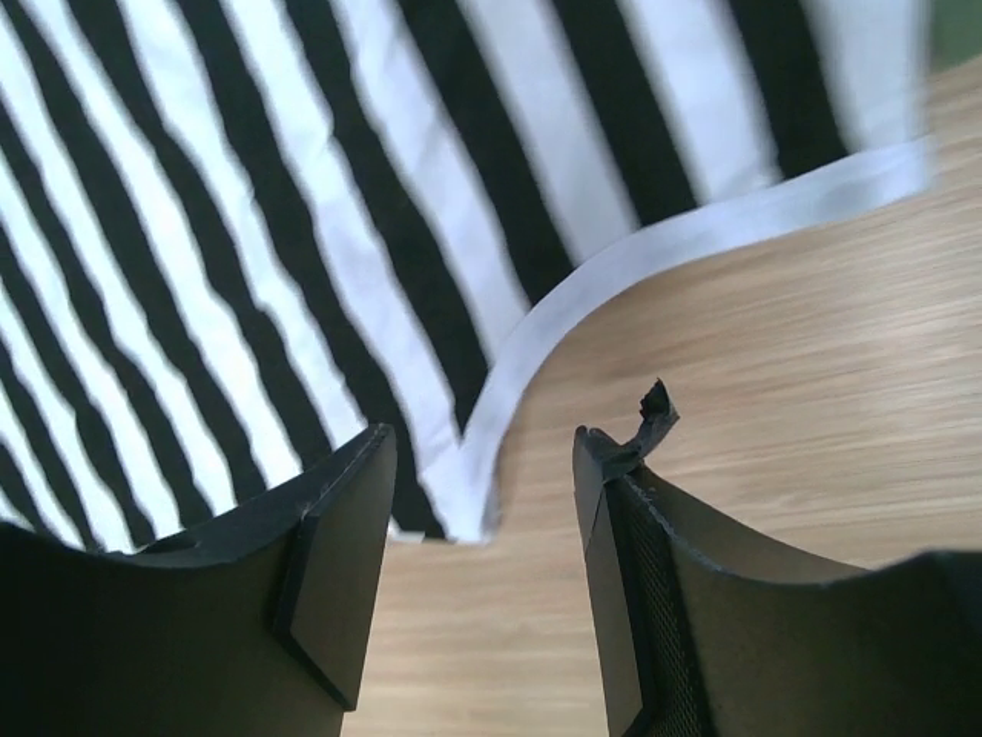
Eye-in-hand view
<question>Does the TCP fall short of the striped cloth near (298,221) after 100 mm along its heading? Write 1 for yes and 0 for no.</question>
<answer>0</answer>
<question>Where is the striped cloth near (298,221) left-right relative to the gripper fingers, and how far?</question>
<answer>63 mm left</answer>
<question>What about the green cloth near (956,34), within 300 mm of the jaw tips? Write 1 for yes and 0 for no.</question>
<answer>1</answer>
